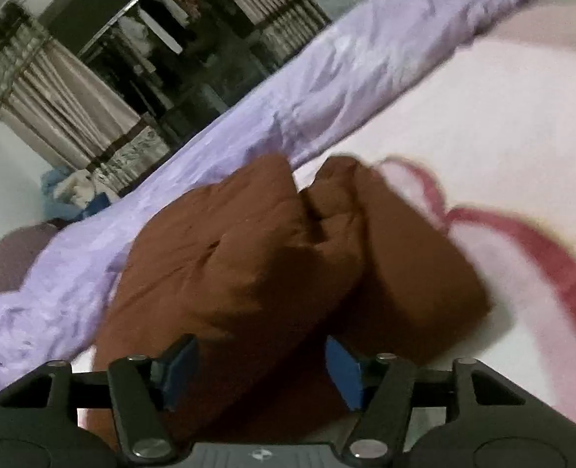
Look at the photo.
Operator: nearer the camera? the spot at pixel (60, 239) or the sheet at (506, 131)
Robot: sheet at (506, 131)
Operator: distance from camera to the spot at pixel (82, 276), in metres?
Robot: 0.862
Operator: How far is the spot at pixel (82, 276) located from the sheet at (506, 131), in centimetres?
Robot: 96.5
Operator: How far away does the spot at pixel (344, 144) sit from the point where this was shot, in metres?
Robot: 0.532
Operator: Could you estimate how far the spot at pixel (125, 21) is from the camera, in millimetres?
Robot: 2539
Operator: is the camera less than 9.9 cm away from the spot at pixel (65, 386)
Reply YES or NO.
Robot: YES
